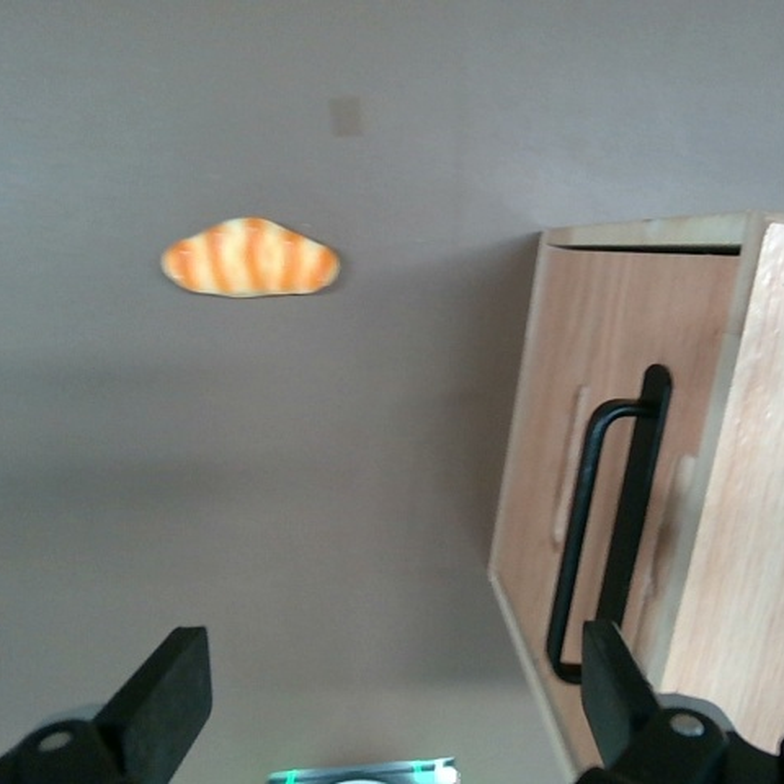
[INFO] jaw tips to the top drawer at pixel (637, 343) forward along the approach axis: 21 cm
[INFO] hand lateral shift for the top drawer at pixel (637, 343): 13 cm to the right
